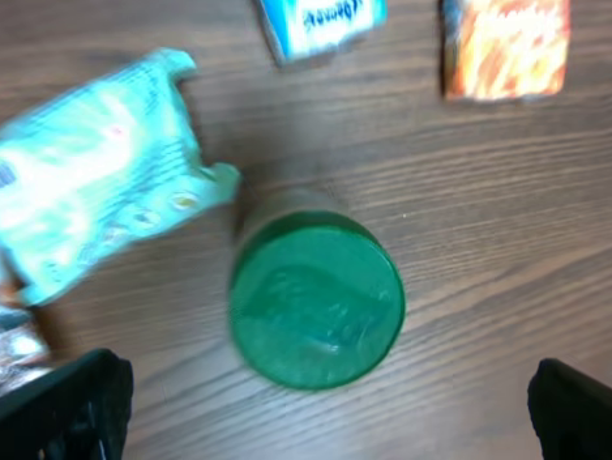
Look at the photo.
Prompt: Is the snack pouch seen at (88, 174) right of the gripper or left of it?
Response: left

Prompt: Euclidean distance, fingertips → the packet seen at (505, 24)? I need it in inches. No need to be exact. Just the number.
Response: 7

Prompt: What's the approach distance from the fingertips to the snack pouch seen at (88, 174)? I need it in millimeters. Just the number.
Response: 107

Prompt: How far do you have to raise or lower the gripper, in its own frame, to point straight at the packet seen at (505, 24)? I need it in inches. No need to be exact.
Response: 3 up

